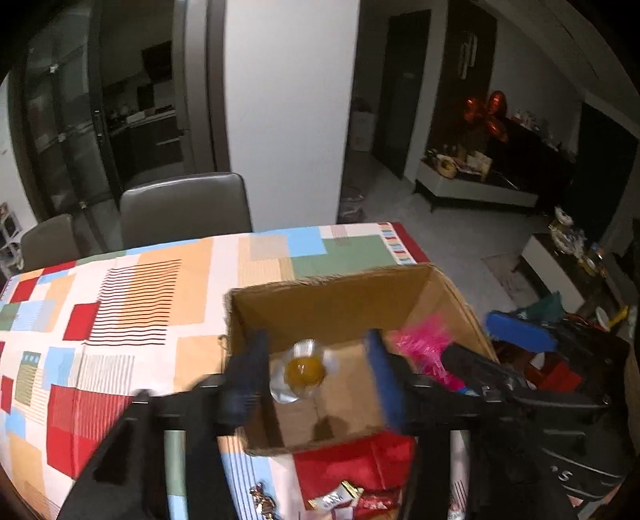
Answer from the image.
**Question:** The surface at (339, 151) vs the surface at (371, 151): is the first one nearer the camera?
(A) No
(B) Yes
**Answer:** (B) Yes

**Question:** Tell me how far it is between the surface at (214, 153) and the surface at (253, 133).
(A) 12.2 centimeters
(B) 22.4 centimeters
**Answer:** (B) 22.4 centimeters

**Question:** Give the depth of the surface at (282, 153) relative to the camera.
(A) 68.4 centimeters
(B) 113.2 centimeters
**Answer:** (B) 113.2 centimeters

